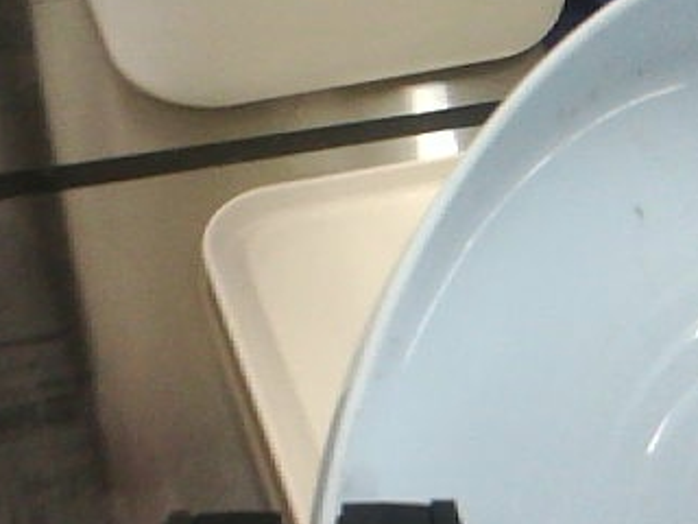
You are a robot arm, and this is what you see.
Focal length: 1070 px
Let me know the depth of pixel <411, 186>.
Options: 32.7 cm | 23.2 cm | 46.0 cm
46.0 cm

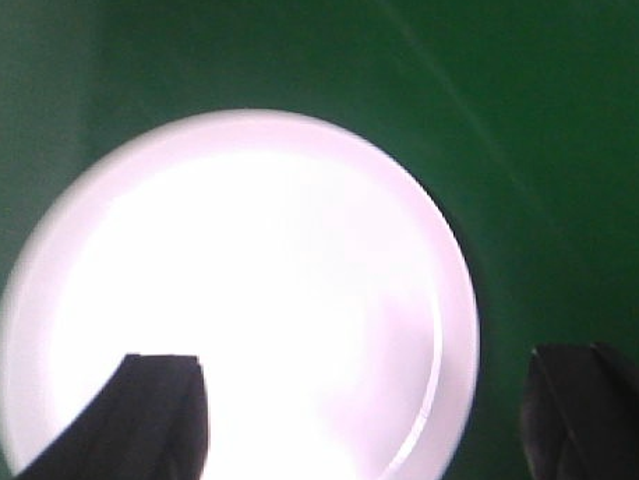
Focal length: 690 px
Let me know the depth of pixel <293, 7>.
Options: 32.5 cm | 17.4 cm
32.5 cm

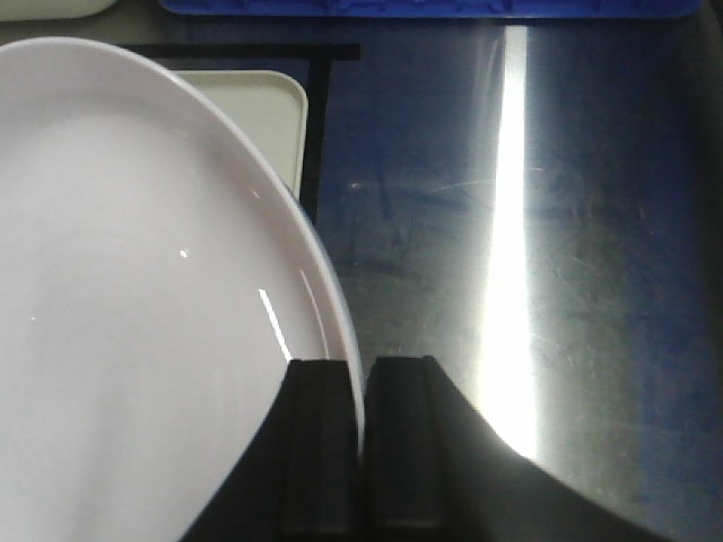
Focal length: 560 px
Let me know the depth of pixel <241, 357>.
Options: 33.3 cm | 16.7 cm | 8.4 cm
16.7 cm

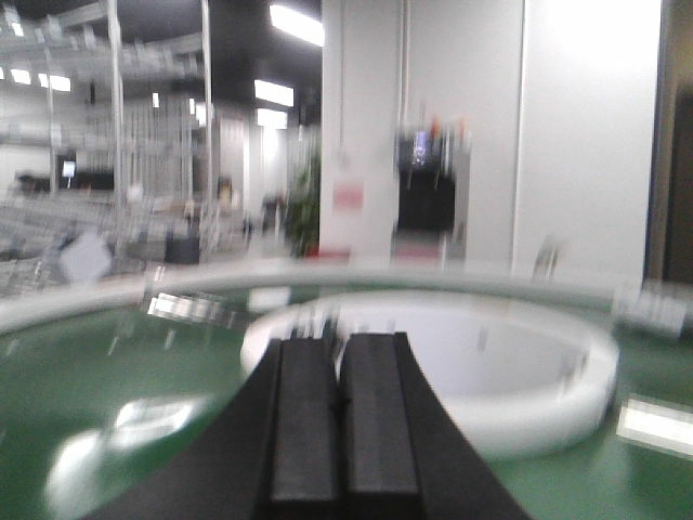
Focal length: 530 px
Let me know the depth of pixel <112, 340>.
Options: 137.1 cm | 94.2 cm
94.2 cm

